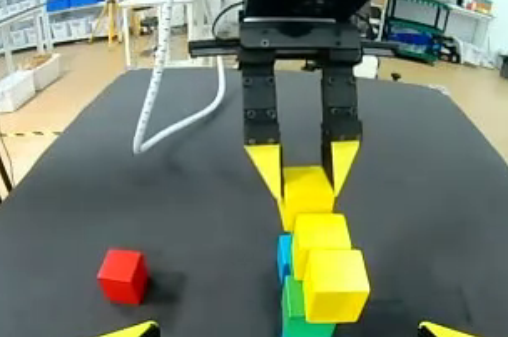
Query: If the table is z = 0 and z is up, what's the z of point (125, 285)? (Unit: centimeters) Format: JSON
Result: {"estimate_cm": 2.4}
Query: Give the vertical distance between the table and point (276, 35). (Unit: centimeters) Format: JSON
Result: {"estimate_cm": 18.1}
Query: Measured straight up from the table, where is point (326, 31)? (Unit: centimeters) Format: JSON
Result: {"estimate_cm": 18.5}
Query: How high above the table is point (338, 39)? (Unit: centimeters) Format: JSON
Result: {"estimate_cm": 18.1}
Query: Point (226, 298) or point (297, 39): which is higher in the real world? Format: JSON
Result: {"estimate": "point (297, 39)"}
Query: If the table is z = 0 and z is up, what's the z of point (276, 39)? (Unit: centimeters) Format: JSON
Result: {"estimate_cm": 17.9}
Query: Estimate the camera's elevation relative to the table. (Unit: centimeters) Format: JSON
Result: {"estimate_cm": 23.1}
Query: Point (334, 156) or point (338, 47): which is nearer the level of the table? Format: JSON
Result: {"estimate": "point (334, 156)"}
